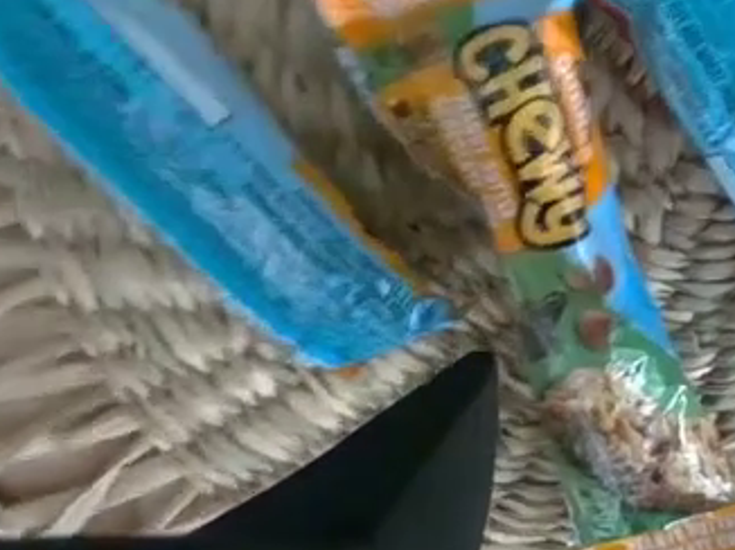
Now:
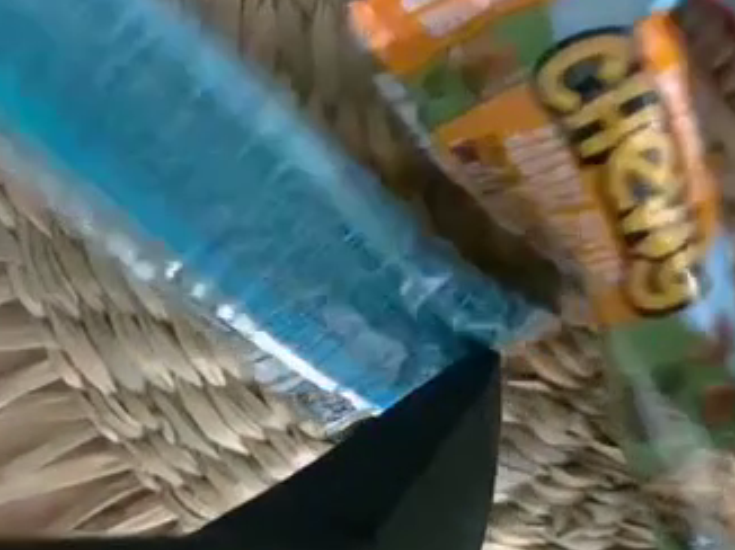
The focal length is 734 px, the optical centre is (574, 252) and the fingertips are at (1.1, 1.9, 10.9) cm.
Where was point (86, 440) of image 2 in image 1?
[67, 352]
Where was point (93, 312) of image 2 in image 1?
[84, 236]
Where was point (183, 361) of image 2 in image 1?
[159, 285]
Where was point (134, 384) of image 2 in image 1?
[114, 303]
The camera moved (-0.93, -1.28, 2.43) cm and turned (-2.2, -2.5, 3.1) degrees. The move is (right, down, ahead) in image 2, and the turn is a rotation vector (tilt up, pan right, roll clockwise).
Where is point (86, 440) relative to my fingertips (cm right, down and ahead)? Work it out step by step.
In image 1: (67, 352)
Lens distortion: small
Without the rotation = (67, 352) rotated by (2.2, 2.5, -3.1) degrees = (120, 347)
Disparity in y = 347 - 440 = -93 px
Pixels from centre = 347 - 252 = 95 px
Depth = (focal length · move down - pixels from centre · move ahead) / disparity = (734 · (-1.28) - 95 · 2.43) / (-93) = (-939.52 - 230.85) / (-93) = -1170.37 / (-93) = 12.6 cm
Right of the camera = (x - centre x) · depth / focal length = (86 - 574) · 12.6 / 734 = -8.4 cm
Down from the camera = (y - centre y) · depth / focal length = (440 - 252) · 12.6 / 734 = 3.2 cm
From the fingertips = (right, down, depth) - fingertips = (-8.4, 3.2, 12.6) - (1.1, 1.9, 10.9) = (-9.5, 1.3, 1.7) cm
Between the fingers? no
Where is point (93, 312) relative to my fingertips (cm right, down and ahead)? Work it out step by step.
In image 1: (84, 236)
Lens distortion: small
Without the rotation = (84, 236) rotated by (2.2, 2.5, -3.1) degrees = (128, 234)
Disparity in y = 234 - 312 = -78 px
Pixels from centre = 234 - 252 = -18 px
Depth = (focal length · move down - pixels from centre · move ahead) / disparity = (734 · (-1.28) - (-18) · 2.43) / (-78) = (-939.52 - (-43.74)) / (-78) = -895.78 / (-78) = 11.5 cm
Right of the camera = (x - centre x) · depth / focal length = (93 - 574) · 11.5 / 734 = -7.5 cm
Down from the camera = (y - centre y) · depth / focal length = (312 - 252) · 11.5 / 734 = 0.9 cm
From the fingertips = (right, down, depth) - fingertips = (-7.5, 0.9, 11.5) - (1.1, 1.9, 10.9) = (-8.6, -1.0, 0.6) cm
Between the fingers? no
